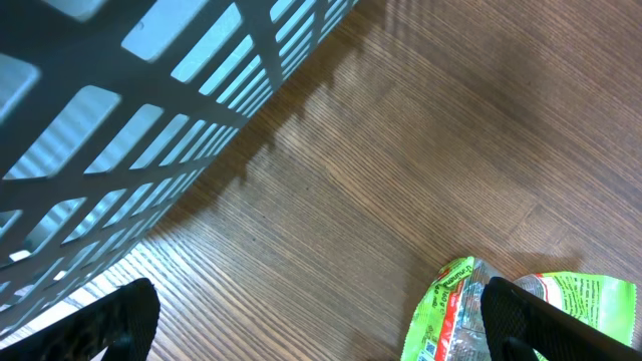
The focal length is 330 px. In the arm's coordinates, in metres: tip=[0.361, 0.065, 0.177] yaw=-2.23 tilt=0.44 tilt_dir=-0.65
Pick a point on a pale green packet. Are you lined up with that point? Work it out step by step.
Pale green packet: at (594, 297)
Going straight down, the gripper lands at: (321, 216)
Gap right in the picture: about 0.226 m
Gap up in the picture: about -0.063 m
Picture right, in the arm's axes = (cos(yaw), sin(yaw)) = (cos(-2.23), sin(-2.23)) = (-0.612, -0.790)
Picture up, in the arm's axes = (-sin(yaw), cos(yaw)) = (0.790, -0.612)
Move = gap right * picture right + gap up * picture up = 0.226 * (-0.612, -0.790) + (-0.063) * (0.790, -0.612) = (-0.188, -0.140) m
Target = tip + move = (0.361, 0.065) + (-0.188, -0.140) = (0.173, -0.075) m
Length of the move = sqrt((-0.188)^2 + (-0.140)^2) = 0.234 m
Lined up (within 0.02 m)? 0.234 >= 0.02, so no
